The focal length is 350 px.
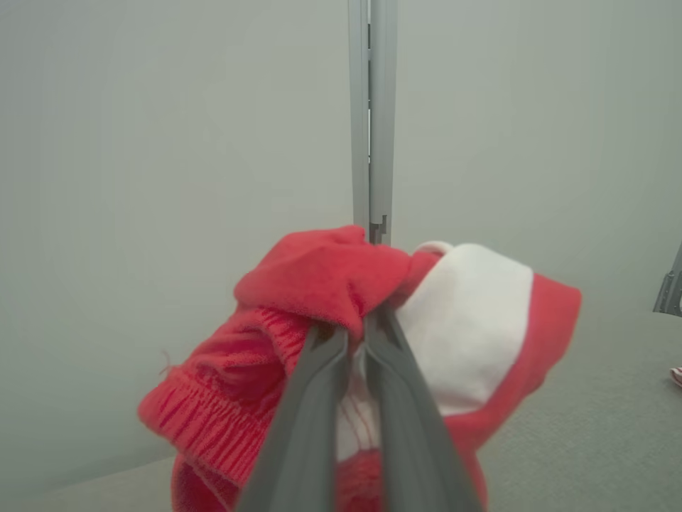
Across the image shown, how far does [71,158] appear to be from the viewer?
0.430m

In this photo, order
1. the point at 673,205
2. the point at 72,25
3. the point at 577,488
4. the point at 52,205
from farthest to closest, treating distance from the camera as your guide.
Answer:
the point at 673,205 → the point at 52,205 → the point at 72,25 → the point at 577,488

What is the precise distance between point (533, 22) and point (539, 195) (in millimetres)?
304

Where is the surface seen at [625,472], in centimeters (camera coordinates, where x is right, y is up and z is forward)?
(23.3, -17.8, 25.7)

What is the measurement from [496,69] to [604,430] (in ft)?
1.797

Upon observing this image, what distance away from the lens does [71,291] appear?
47.4 centimetres

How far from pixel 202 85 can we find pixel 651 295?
1221 mm

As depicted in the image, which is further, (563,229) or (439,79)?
(563,229)

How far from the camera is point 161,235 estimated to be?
49.2cm

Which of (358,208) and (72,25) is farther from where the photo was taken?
(358,208)

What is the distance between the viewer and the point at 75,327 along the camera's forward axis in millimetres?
490

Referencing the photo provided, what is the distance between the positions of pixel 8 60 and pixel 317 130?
0.352m

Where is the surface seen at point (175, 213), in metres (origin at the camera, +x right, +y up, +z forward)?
(-0.224, 0.057, 0.489)

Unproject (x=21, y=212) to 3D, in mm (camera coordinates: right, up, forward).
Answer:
(-383, 52, 429)

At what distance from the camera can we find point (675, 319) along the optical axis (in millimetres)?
497

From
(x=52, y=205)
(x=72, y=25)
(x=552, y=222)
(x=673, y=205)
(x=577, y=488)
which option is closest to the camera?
(x=577, y=488)

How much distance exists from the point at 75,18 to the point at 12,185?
20.2 centimetres

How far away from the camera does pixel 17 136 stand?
1.328 ft

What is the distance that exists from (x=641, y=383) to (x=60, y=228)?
2.342ft

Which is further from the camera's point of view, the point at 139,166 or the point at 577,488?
the point at 139,166

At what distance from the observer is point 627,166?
0.738 metres

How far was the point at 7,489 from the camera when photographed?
0.514 m

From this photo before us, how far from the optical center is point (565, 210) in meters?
0.723
